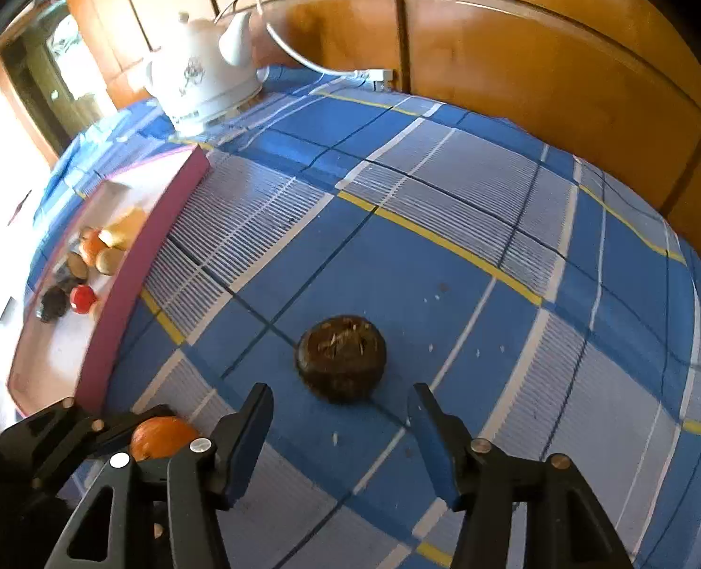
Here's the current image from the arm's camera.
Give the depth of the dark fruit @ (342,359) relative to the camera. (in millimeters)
Approximately 131 mm.

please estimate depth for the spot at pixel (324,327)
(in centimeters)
About 14.1 cm.

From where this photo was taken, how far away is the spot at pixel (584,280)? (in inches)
The depth is 6.3 in.

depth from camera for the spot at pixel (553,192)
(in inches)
8.1 in or so.

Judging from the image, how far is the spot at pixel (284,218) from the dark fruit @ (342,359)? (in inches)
It comes to 5.0 in.

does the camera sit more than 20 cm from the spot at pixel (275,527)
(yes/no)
no

